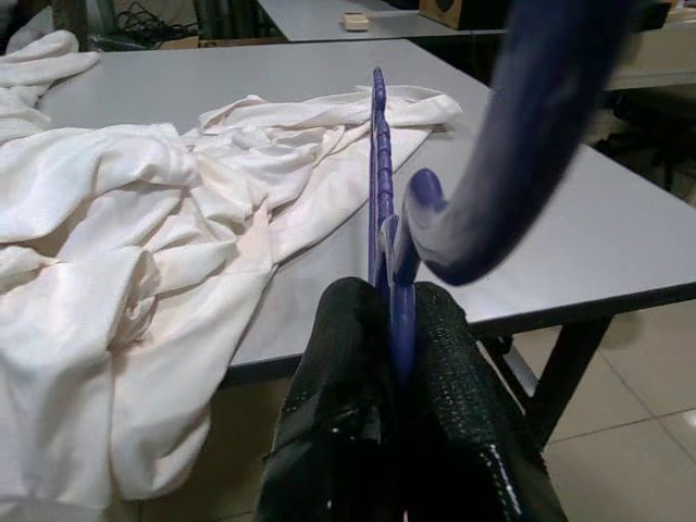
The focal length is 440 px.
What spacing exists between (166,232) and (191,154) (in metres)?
0.05

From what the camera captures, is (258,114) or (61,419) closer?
(61,419)

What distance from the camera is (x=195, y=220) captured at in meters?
0.24

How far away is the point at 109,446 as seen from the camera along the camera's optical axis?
17.9 centimetres

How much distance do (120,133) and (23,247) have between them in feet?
0.29

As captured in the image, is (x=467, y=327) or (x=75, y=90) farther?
(x=75, y=90)

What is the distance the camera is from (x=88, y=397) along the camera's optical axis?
0.17m

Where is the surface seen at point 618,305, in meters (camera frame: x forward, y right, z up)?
(0.262, 0.163, -0.027)

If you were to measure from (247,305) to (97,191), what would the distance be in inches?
3.73

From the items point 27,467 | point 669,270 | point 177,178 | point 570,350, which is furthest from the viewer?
point 570,350

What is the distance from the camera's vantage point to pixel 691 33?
3.044ft

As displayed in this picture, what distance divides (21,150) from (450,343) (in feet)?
0.84

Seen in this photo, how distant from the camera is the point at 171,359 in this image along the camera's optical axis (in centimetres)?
19.4

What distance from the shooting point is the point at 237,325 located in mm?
219

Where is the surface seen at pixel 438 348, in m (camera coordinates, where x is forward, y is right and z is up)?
(0.066, 0.014, -0.013)

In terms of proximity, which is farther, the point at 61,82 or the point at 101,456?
the point at 61,82

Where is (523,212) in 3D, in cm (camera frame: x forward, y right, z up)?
(4.9, 2.0, 0.5)

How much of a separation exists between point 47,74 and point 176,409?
0.57 m

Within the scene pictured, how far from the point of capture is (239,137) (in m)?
0.37

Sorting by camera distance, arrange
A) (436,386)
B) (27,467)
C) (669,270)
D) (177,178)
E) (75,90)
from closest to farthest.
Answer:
(436,386), (27,467), (177,178), (669,270), (75,90)

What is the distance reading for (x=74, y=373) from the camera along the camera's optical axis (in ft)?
0.55

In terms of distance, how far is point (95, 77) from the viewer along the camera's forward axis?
595 mm
